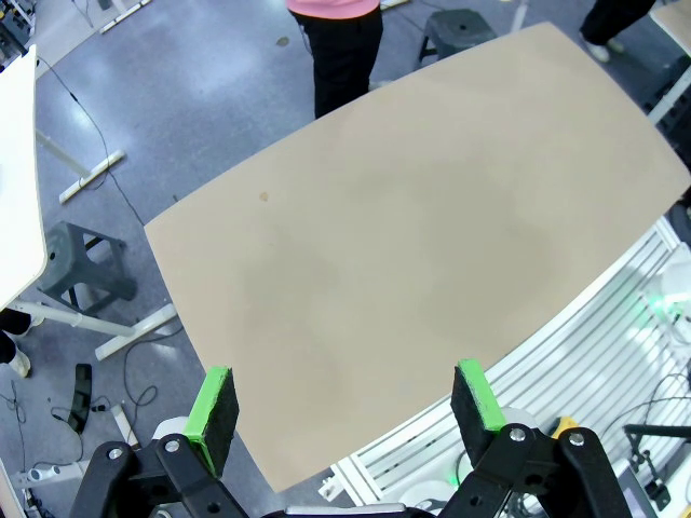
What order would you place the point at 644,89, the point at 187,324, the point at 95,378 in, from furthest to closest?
the point at 644,89
the point at 95,378
the point at 187,324

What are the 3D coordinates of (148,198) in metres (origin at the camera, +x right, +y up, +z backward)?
(-1.001, 0.348, -1.814)

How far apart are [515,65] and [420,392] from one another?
78.8 cm

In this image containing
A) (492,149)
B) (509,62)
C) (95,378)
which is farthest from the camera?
(95,378)

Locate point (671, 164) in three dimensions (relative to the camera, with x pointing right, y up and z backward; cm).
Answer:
(82.1, 25.5, -71.2)

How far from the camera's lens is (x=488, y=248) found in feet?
2.27

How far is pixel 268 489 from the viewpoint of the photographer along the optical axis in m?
1.42

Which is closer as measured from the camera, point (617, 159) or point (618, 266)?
point (617, 159)

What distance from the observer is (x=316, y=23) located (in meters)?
0.95

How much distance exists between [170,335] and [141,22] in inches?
92.54

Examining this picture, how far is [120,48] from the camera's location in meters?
2.19

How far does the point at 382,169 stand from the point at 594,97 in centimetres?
59.8

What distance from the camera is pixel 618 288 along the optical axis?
0.78m

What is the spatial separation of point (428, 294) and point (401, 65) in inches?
66.41

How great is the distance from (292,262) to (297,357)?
173 mm

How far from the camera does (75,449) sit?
4.868ft

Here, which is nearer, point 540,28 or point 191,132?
point 540,28

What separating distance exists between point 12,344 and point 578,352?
2.39 m

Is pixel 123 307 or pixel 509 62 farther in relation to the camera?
pixel 123 307

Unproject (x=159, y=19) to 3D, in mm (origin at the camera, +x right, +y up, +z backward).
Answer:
(-1356, 1803, -2241)

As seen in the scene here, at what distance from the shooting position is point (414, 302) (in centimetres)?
67.7

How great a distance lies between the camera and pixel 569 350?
75.5 centimetres

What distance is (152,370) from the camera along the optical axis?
1577 mm
